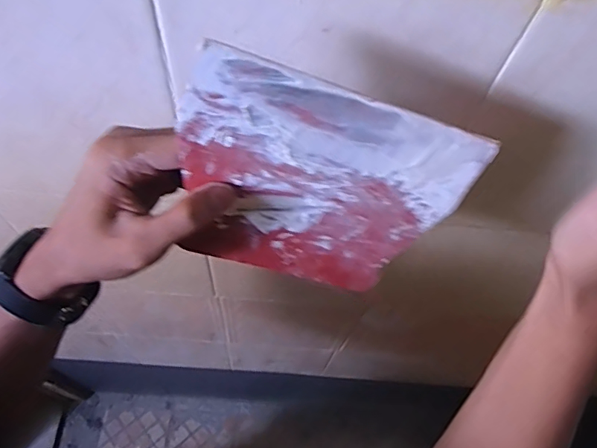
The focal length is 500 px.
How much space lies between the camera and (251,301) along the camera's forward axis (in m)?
0.70

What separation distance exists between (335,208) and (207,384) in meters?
1.47

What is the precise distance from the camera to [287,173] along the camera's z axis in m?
0.29

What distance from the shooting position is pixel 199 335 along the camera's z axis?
35.31 inches

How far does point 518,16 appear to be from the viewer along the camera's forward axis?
0.26 m

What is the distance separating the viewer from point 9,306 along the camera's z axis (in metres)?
0.33

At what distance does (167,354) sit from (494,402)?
2.892 ft

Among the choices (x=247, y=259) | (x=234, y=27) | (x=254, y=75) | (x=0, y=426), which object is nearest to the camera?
(x=254, y=75)

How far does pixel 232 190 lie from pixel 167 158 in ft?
0.13

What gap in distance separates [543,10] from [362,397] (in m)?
1.53

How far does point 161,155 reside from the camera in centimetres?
27.2

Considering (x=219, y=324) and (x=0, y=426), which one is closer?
(x=219, y=324)

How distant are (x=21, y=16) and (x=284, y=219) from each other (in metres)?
0.19

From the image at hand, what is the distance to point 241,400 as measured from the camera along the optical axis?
163.6 centimetres

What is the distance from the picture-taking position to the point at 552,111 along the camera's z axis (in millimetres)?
325

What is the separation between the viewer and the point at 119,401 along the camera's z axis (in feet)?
5.25

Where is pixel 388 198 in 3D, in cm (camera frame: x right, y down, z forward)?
(5.5, -1.6, 30.7)

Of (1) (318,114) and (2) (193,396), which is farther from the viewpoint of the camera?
(2) (193,396)

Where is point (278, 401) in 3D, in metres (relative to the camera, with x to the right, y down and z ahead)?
(-0.065, 0.583, 1.641)

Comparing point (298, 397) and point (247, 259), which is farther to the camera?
point (298, 397)

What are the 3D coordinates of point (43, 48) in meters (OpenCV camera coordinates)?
(-0.156, -0.107, 0.306)

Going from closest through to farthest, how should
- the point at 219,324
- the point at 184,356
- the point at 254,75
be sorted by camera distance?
the point at 254,75 → the point at 219,324 → the point at 184,356

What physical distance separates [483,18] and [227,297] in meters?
0.52
